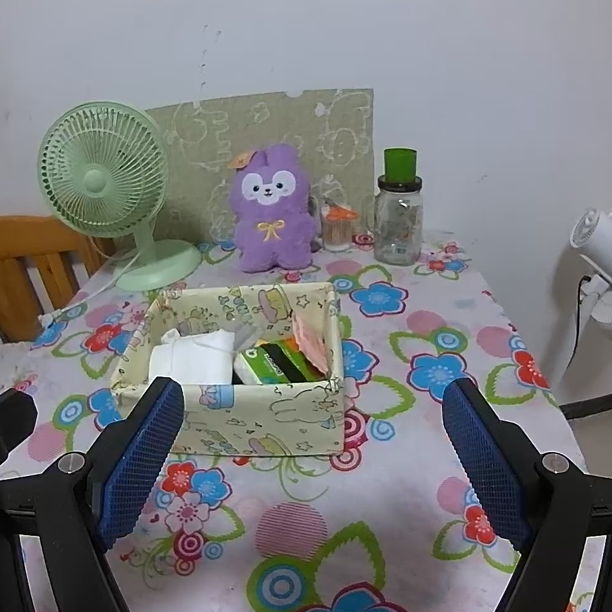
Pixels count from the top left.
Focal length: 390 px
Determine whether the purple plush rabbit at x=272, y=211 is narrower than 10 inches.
Yes
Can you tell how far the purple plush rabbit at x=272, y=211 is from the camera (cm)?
About 62.0 centimeters.
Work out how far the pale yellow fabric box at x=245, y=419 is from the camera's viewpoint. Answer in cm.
Roughly 29.4 centimeters.
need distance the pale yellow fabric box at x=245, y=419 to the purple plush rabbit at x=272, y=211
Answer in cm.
Somewhere around 39.5 centimeters.
